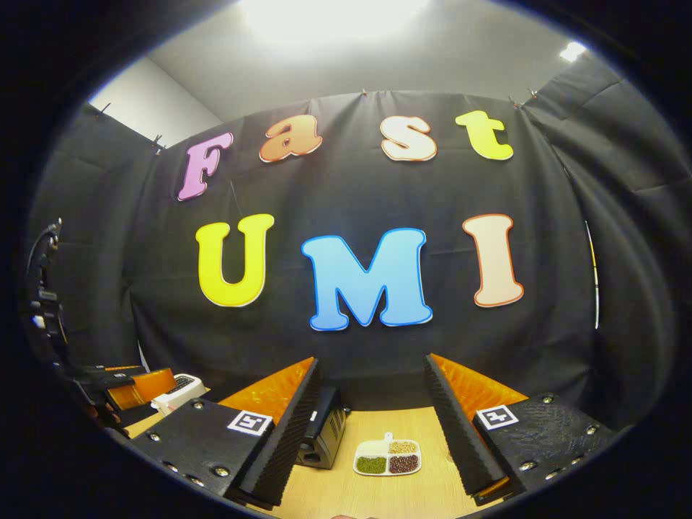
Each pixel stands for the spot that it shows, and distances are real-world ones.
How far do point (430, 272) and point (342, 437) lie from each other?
0.594m

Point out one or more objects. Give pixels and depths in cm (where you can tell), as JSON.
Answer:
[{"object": "oven", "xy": [325, 429], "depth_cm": 35.7}, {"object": "tray", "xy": [386, 456]}]

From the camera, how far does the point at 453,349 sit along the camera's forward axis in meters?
0.569

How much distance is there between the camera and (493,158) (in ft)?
1.964

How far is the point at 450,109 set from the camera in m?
0.644

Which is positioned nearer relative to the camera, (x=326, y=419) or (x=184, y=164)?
(x=326, y=419)

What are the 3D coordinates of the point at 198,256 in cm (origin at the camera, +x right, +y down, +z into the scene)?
(-50.2, -1.3, 66.9)

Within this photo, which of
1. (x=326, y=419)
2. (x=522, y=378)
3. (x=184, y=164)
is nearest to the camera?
(x=326, y=419)

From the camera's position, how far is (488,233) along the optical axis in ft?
1.897

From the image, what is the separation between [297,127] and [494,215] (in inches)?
29.41

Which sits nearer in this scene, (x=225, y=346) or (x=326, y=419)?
(x=326, y=419)

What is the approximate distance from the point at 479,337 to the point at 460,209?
1.430 feet

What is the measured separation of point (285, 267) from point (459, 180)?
1.979ft

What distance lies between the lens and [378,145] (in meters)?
0.655

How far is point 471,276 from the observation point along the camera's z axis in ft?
1.902

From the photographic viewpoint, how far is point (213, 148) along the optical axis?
731 mm

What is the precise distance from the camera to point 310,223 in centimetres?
65.1

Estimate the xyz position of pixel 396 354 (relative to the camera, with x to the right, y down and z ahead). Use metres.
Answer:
(0.140, 0.306, 0.594)
